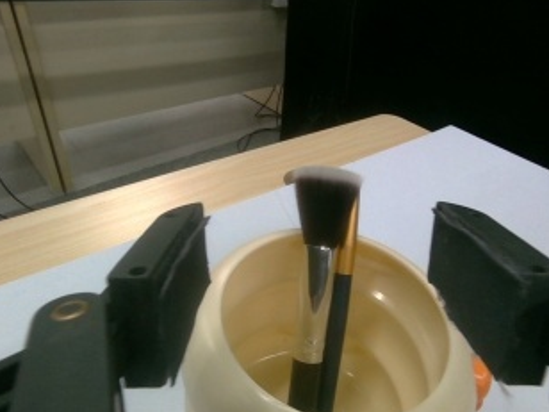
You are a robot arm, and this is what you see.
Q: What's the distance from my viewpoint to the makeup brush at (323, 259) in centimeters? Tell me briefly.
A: Close to 14.7cm.
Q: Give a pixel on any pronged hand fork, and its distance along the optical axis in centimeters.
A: I don't see the pronged hand fork anywhere in the frame.
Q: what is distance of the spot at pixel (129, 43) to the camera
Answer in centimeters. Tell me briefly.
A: The depth is 129.2cm.
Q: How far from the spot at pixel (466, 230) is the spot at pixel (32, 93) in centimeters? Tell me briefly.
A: My estimate is 137.1cm.
